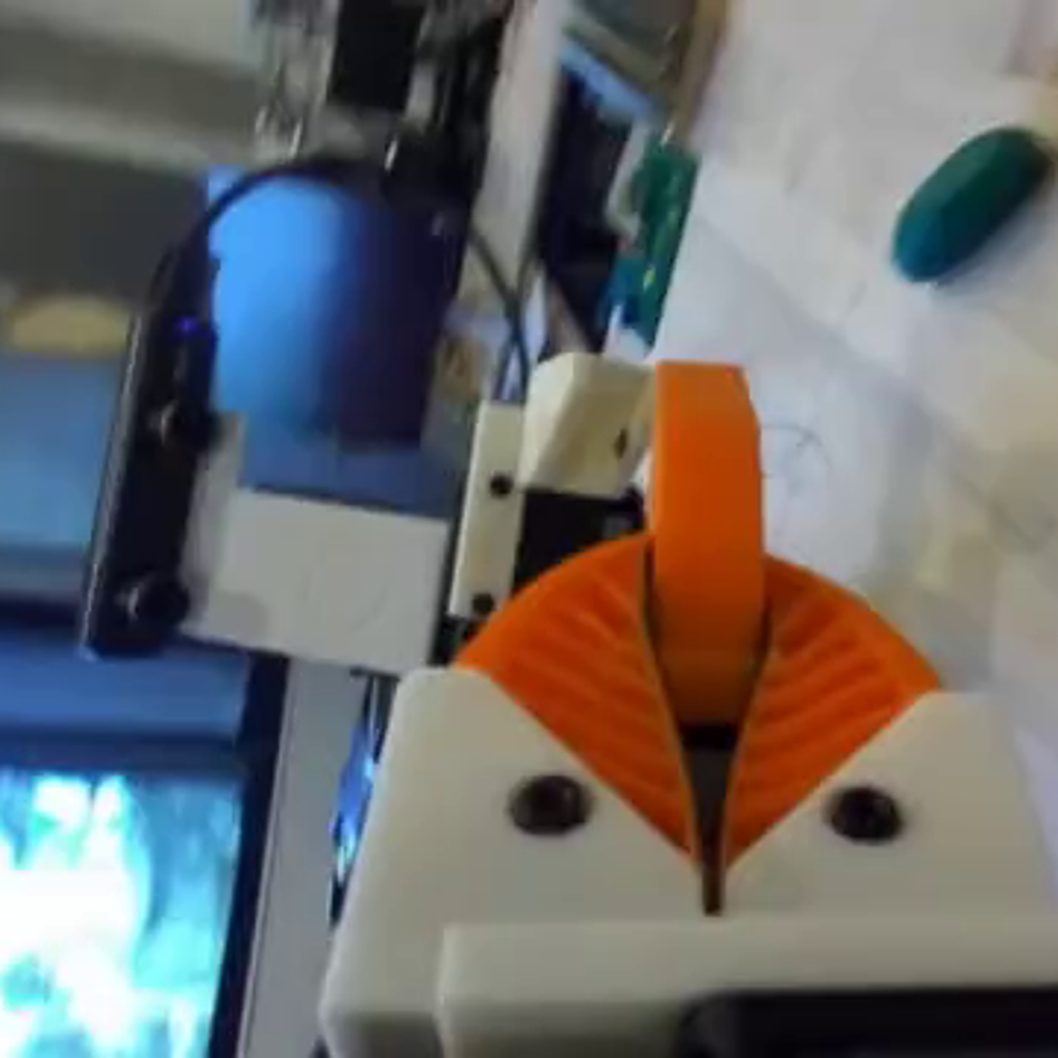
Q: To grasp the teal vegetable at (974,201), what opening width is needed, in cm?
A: 3.7 centimetres.
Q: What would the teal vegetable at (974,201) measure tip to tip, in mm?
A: 83 millimetres.
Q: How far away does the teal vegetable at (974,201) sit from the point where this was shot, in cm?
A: 41.7 centimetres.
